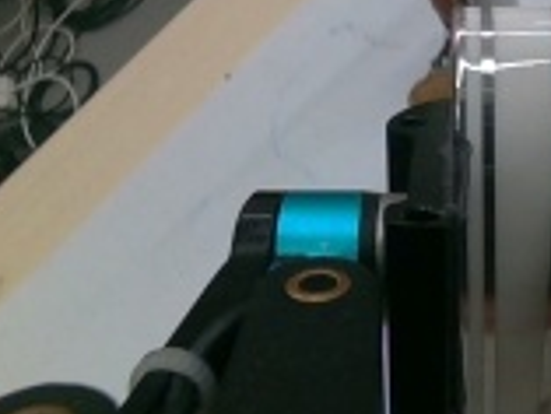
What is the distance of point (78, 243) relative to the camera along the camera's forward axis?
0.395 metres

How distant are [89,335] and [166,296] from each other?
4.0 cm

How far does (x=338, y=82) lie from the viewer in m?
0.365

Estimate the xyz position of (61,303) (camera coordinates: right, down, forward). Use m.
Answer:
(-0.095, 0.043, 0.385)

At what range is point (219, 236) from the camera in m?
0.360

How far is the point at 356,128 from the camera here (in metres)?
0.350

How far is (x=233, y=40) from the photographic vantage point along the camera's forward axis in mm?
432

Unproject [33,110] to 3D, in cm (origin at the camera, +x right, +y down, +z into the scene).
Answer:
(-40.1, -16.9, 139.9)

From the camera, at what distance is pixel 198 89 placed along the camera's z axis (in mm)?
429

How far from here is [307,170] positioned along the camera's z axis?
35.3 centimetres

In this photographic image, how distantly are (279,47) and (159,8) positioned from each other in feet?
3.510

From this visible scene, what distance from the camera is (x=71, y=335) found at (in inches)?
14.73

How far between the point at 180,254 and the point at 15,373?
3.52 inches

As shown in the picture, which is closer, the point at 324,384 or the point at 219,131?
the point at 324,384

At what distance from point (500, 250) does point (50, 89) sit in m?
1.398

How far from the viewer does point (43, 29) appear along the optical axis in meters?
1.494

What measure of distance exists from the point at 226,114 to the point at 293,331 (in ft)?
1.074

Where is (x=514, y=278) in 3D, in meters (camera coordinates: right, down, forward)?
(0.028, 0.009, 0.086)

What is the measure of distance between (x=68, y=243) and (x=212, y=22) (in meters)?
0.145
